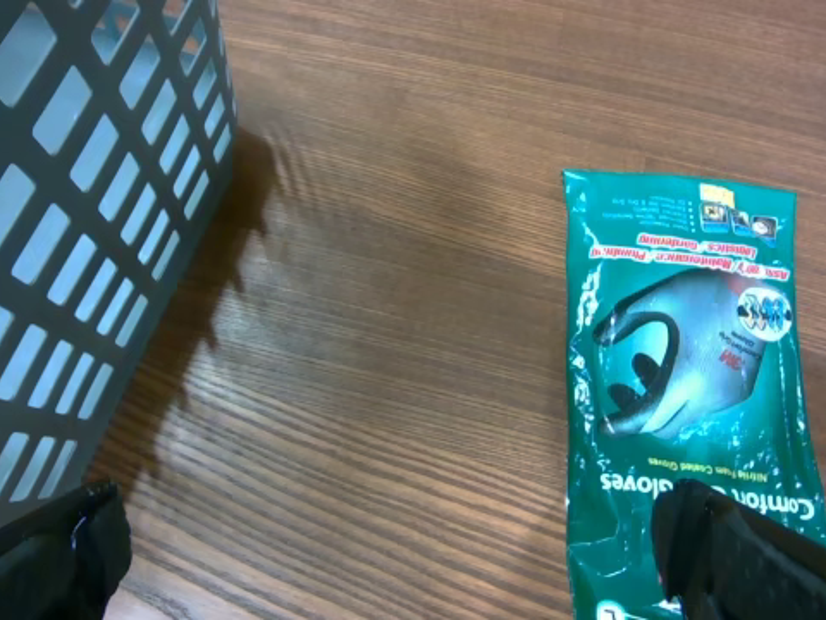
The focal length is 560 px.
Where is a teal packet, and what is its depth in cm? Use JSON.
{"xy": [685, 372], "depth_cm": 29.8}
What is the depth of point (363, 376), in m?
0.312
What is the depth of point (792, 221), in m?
0.331
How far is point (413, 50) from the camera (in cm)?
38.8
